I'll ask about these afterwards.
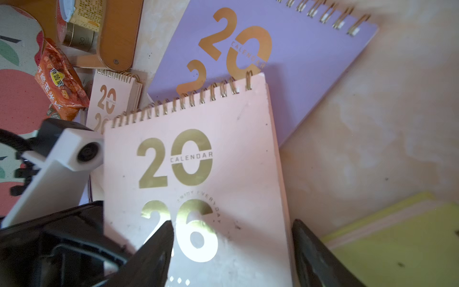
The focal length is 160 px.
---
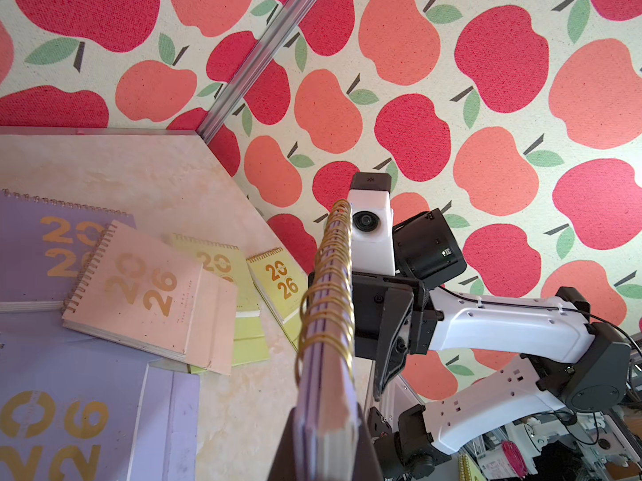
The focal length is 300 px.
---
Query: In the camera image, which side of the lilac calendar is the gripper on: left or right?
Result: right
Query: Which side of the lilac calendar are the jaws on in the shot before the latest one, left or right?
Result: left
